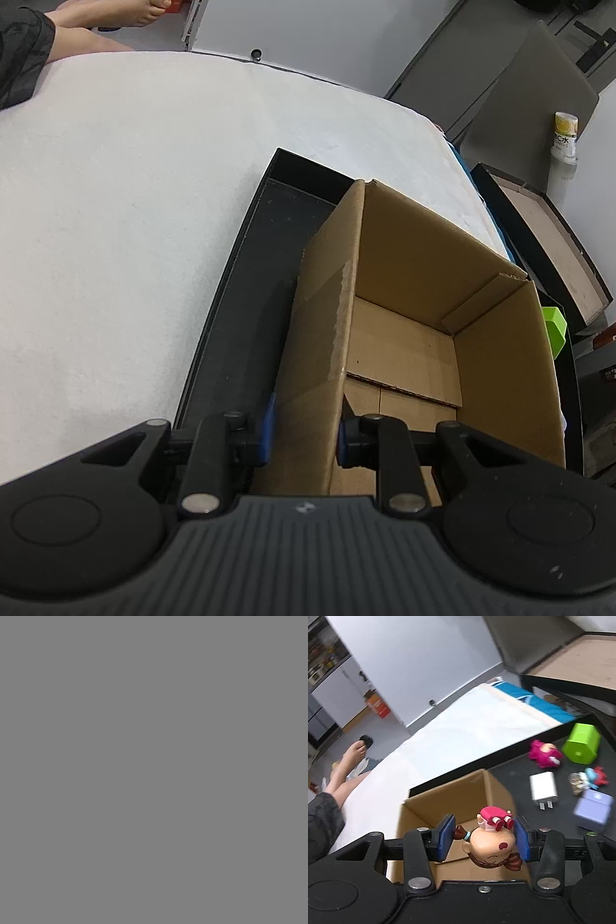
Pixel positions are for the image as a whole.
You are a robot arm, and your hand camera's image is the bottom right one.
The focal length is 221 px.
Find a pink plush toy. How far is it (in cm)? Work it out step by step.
Pixel: (545, 753)
Edges: (541, 768), (548, 743)
Apparent size = √((548 - 541)² + (768 - 743)²) = 26 px
True size ≈ 4.4 cm
Distance from the camera = focal length × true size / apparent size = 221 × 4.4 / 26 = 37.4 cm
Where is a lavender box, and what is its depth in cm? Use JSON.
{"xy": [594, 811], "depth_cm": 25.4}
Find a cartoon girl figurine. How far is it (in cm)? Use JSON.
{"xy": [493, 843], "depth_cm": 12.0}
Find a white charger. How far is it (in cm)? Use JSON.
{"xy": [543, 790], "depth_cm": 33.0}
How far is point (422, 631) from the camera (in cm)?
122.2
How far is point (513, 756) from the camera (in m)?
0.418
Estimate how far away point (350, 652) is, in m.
1.069
